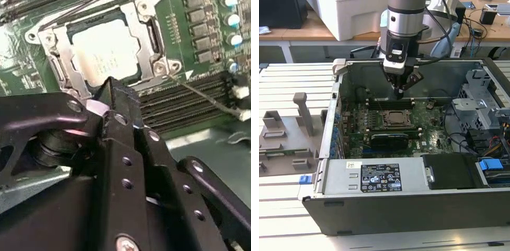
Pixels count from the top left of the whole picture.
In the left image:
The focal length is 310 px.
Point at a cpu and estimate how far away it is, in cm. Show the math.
Position in the image: (104, 54)
Opposite edges: (73, 62), (137, 44)
Span in the image = sqrt((137 - 73)^2 + (62 - 44)^2) = 66 px
True span ≈ 4.8 cm
Distance from the camera = focal length * true span / span in the image = 310 * 4.8 / 66 = 22.5 cm
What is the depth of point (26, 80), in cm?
24.3
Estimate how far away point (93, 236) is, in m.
0.07
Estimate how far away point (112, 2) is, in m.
0.21
